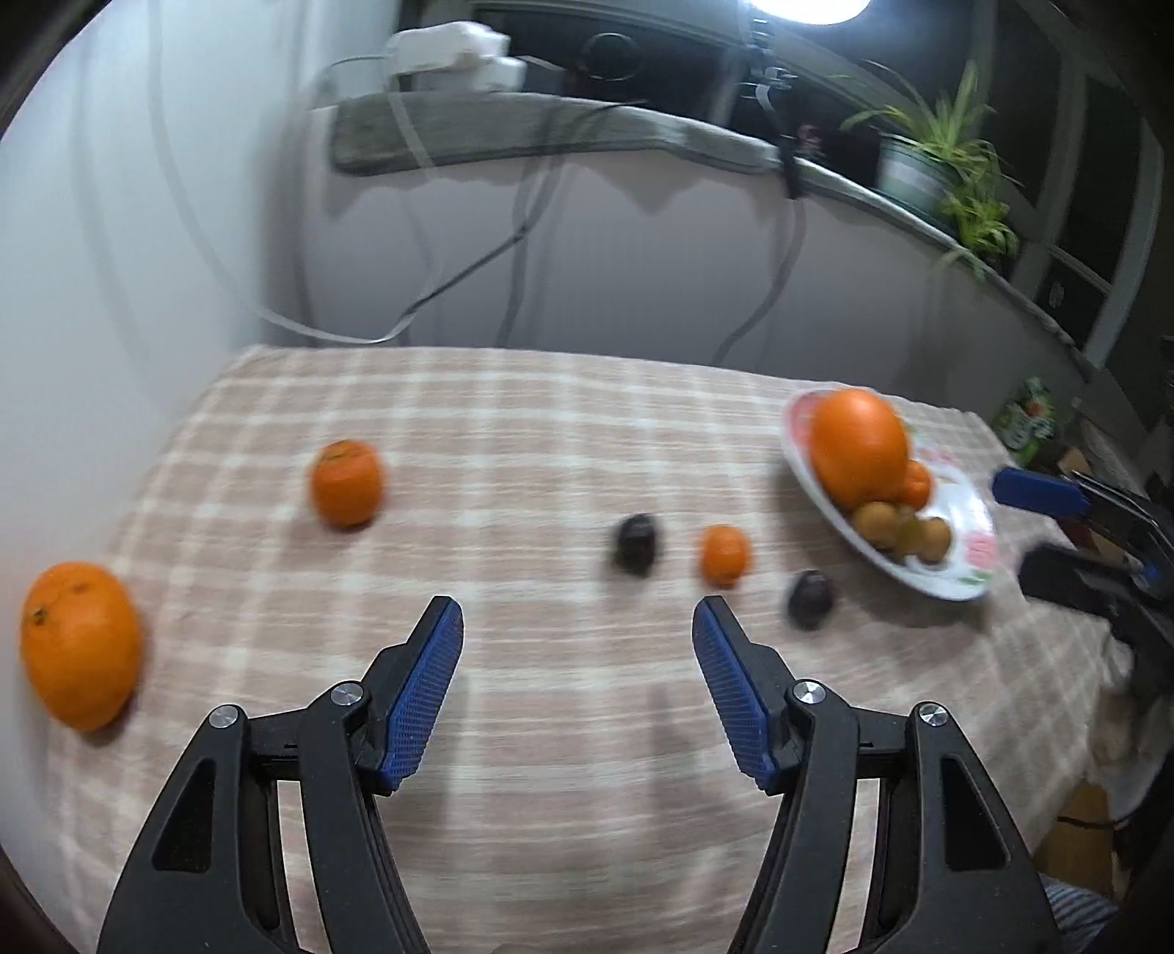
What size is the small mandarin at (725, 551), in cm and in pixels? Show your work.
Physical size ≈ 2.9 cm
Edge pixels: (725, 524), (725, 588)
Size in pixels = 588 - 524 = 64 px
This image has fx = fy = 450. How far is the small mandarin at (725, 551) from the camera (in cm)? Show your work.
Distance from the camera = focal length * physical size / size in pixels = 450 * 2.9 / 64 = 20.4 cm
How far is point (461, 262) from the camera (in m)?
0.407
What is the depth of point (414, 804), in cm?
11.5
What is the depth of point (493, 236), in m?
0.392
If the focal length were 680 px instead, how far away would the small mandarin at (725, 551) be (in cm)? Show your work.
Distance from the camera = focal length * physical size / size in pixels = 680 * 2.9 / 64 = 30.8 cm
